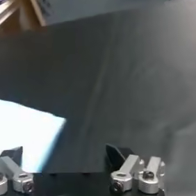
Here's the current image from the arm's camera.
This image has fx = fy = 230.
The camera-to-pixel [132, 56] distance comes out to 17.3 in.
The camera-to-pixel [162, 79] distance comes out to 14.5 in.
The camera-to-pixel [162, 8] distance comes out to 23.0 in.
